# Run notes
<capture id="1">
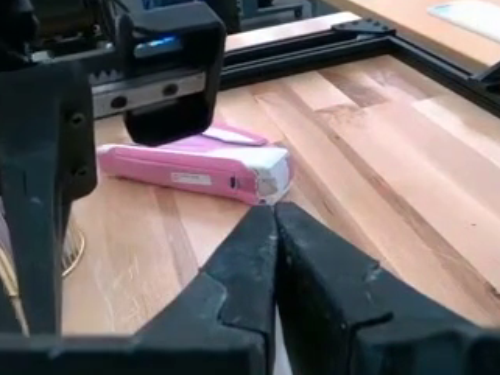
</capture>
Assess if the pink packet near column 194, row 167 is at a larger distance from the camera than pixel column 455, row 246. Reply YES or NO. YES
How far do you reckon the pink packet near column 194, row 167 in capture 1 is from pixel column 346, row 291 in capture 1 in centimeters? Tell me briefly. Around 31.6 cm, point to point.
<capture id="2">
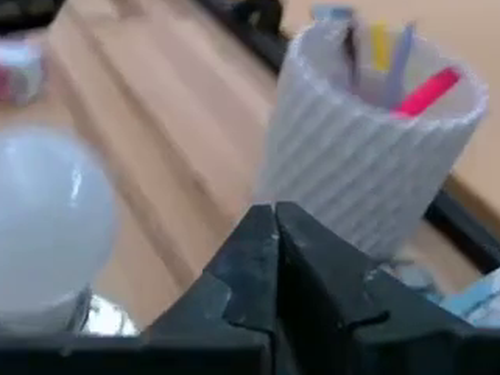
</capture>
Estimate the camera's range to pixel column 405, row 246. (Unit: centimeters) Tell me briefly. Estimated at 36.4 cm.
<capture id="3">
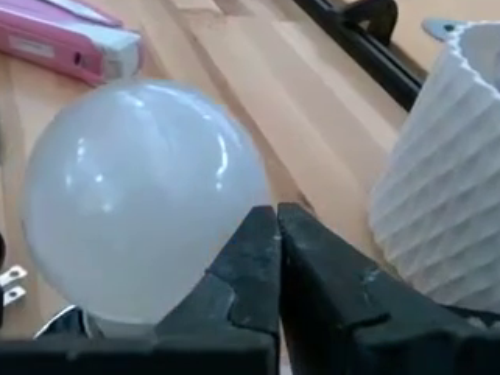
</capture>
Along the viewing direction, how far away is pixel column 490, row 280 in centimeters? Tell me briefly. 25.1 cm or so.
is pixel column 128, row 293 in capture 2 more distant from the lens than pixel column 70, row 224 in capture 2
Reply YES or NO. YES
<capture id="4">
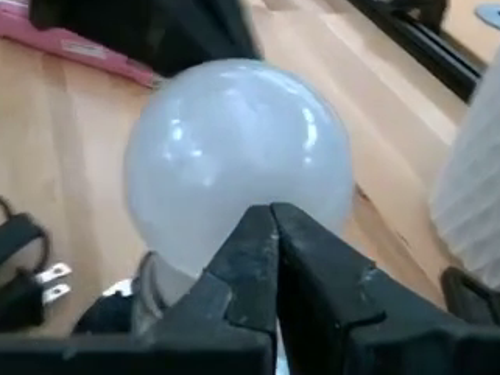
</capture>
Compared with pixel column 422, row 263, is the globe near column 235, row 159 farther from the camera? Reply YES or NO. NO
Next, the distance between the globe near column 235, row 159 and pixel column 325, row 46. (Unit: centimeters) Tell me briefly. Roughly 35.9 cm in a straight line.
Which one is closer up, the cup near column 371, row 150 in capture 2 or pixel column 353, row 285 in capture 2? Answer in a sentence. Pixel column 353, row 285 in capture 2 is nearer.
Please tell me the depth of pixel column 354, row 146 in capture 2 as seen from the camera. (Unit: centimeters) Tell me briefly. Estimated at 26.8 cm.
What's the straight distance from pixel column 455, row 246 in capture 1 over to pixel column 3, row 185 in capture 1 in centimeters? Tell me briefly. Roughly 27.2 cm in a straight line.
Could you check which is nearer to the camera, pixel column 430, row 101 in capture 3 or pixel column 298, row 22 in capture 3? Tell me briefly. pixel column 430, row 101 in capture 3
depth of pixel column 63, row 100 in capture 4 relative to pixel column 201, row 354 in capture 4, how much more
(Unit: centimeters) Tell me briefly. About 30.3 cm.
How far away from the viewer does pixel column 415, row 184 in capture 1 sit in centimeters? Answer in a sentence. It's roughly 37.4 cm from the lens.
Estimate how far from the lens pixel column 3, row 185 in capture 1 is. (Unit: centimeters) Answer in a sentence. The depth is 12.5 cm.
